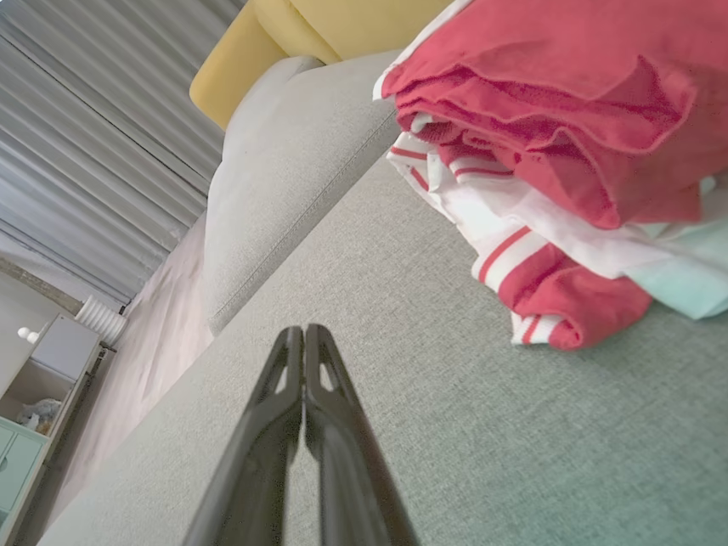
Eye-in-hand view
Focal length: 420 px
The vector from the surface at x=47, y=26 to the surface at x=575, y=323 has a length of 404 centimetres.
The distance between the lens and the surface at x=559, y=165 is 13 centimetres.
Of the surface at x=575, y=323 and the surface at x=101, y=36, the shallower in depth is the surface at x=575, y=323.
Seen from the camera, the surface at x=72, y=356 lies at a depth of 248 centimetres.
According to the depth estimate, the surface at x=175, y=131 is 337 centimetres from the camera.
